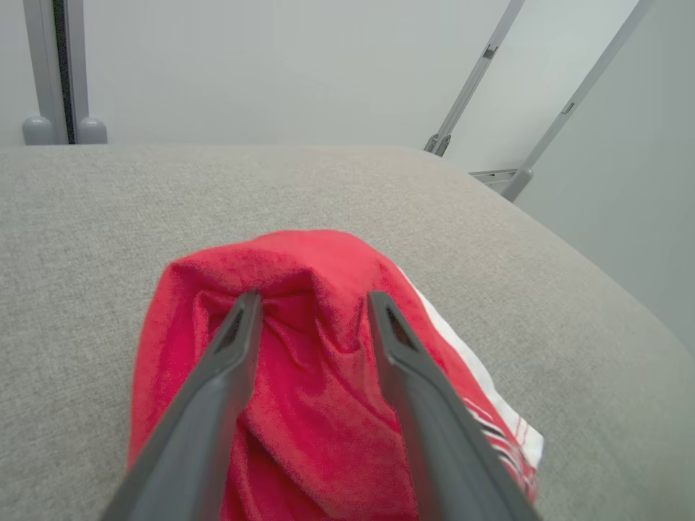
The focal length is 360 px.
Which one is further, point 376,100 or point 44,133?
point 376,100

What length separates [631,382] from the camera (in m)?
0.292

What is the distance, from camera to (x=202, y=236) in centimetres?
22.2

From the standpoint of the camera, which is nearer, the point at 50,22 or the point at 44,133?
the point at 50,22

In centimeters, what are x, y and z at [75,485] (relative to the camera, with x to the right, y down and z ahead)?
(-9.0, 7.5, 11.0)

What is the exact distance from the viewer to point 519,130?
1.533m

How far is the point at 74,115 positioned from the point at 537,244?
0.674 metres

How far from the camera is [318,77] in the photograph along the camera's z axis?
735mm

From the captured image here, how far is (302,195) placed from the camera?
0.312m

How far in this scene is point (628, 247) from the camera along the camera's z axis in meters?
1.005

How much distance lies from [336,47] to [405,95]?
0.963ft

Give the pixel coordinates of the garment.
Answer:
(308, 404)

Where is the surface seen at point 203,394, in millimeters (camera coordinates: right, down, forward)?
(-28, 26, 69)

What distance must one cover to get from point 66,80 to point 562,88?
1709mm

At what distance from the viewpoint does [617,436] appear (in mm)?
240

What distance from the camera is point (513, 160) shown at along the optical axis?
5.651ft

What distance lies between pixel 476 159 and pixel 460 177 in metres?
1.065

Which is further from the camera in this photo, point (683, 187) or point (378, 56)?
point (683, 187)
